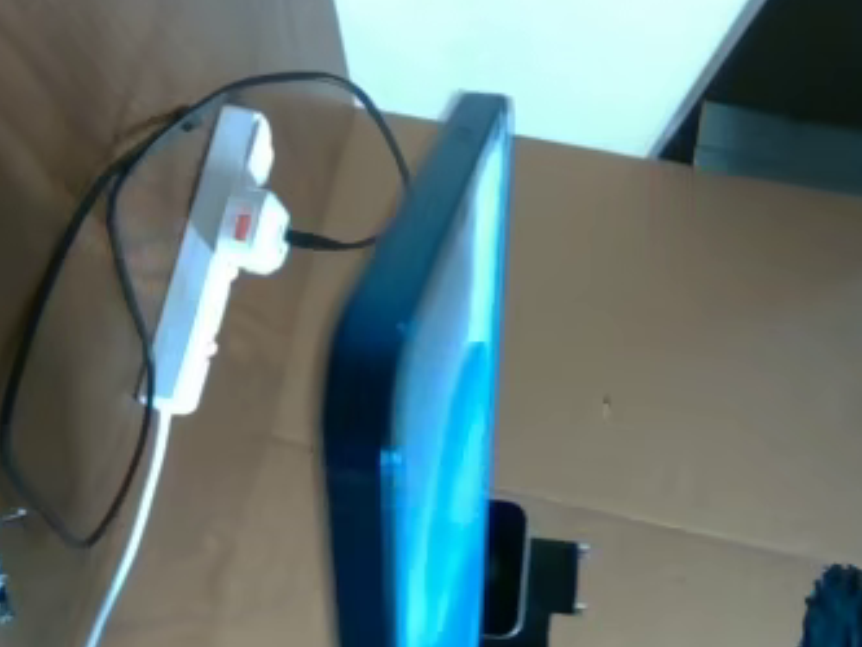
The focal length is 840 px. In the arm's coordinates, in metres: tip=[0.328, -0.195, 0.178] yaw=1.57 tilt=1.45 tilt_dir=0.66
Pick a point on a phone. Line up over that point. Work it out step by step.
Phone: pixel (415, 415)
Spot straight below the gripper: (393, 608)
Gap right in the picture: about 0.021 m
Gap up in the picture: about 0.012 m
Picture right, in the arm's axes = (cos(yaw), sin(yaw)) = (cos(1.57), sin(1.57)) = (0.001, 1.000)
Picture up, in the arm's axes = (-sin(yaw), cos(yaw)) = (-1.000, 0.001)
Move = gap right * picture right + gap up * picture up = 0.021 * (0.001, 1.000) + 0.012 * (-1.000, 0.001) = (-0.012, 0.021) m
Goal = tip + move = (0.328, -0.195) + (-0.012, 0.021) = (0.316, -0.174) m
Length of the move = sqrt((-0.012)^2 + 0.021^2) = 0.024 m
Lined up to begin with (within 0.02 m)? 0.024 >= 0.02, so no
